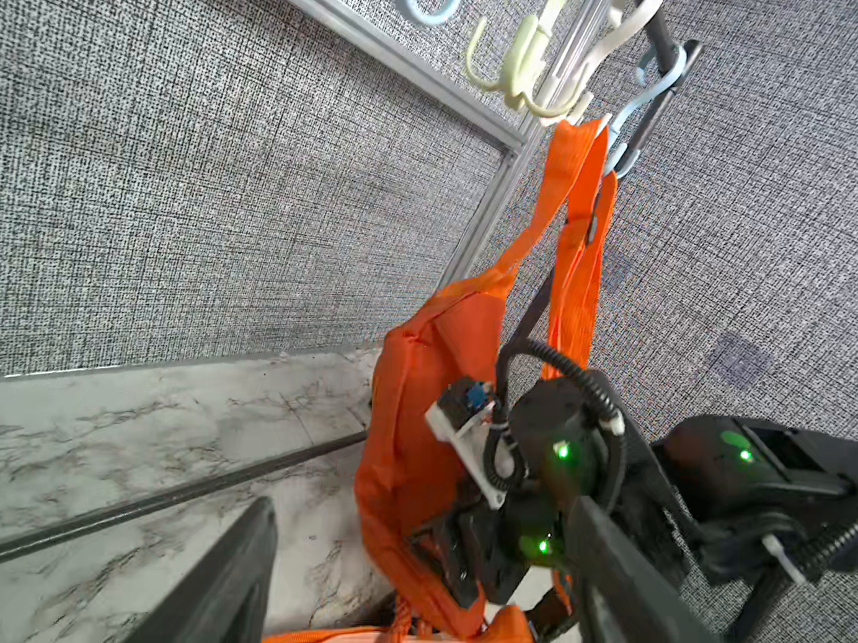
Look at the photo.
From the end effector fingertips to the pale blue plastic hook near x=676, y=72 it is 44.3 centimetres.
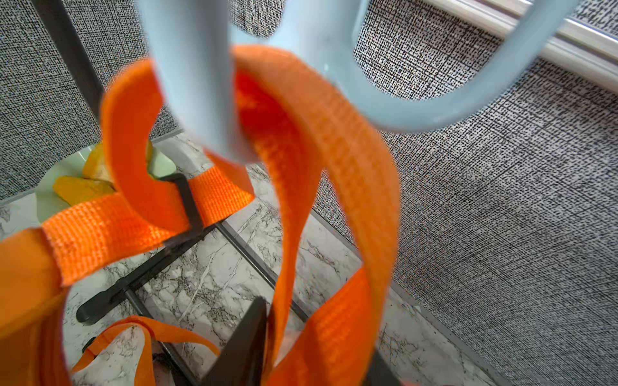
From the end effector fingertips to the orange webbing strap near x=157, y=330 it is 37.6 centimetres.
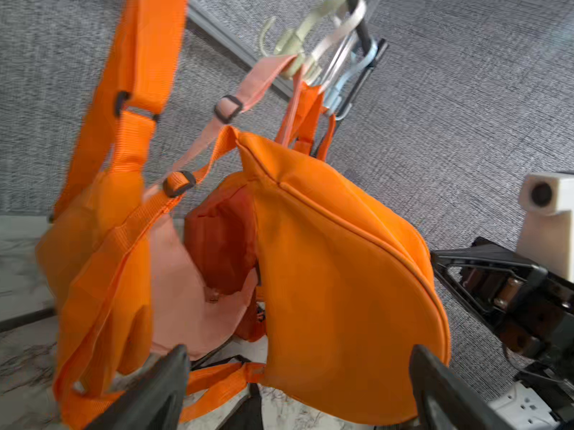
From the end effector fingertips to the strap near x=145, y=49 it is 18.5 centimetres.
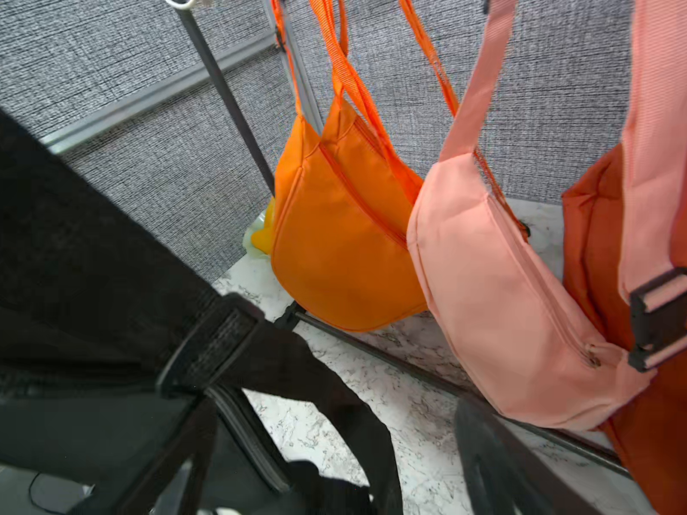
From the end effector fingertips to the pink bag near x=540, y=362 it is 27.7 centimetres.
